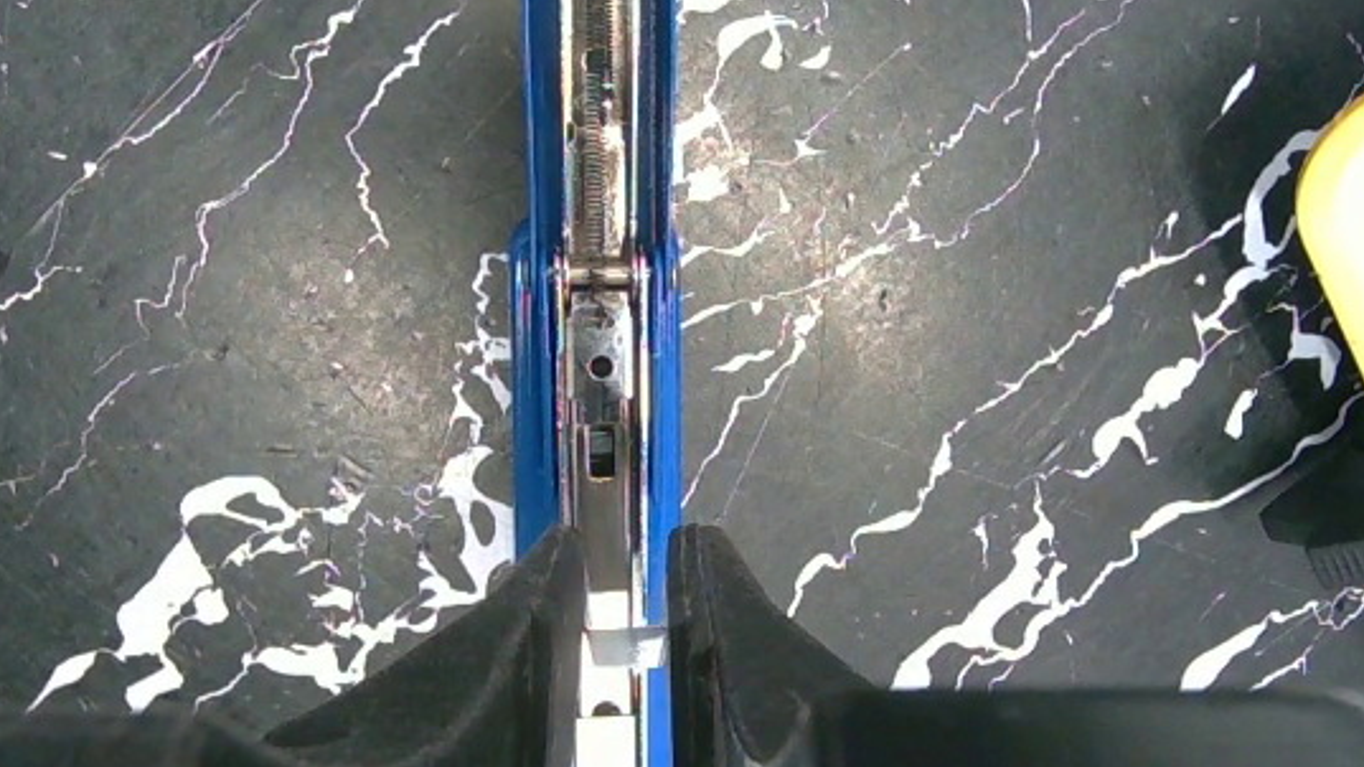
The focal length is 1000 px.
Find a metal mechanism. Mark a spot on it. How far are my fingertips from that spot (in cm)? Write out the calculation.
Where the fingertips would meet: pixel (630, 543), depth ≈ 14.9 cm
Metal mechanism: pixel (600, 270), depth ≈ 16.9 cm
Ahead = object depth - fingertip depth = 16.9 - 14.9 = 2.0 cm
Right of the fingertips ≈ -0.6 cm
Down from the fingertips ≈ -4.4 cm
Distance = sqrt(ahead^2 + right^2 + down^2) = sqrt(2.0^2 + (-0.6)^2 + (-4.4)^2) = 4.9 cm
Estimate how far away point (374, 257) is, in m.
0.19
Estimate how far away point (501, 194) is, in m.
0.19
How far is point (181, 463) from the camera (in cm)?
19.6
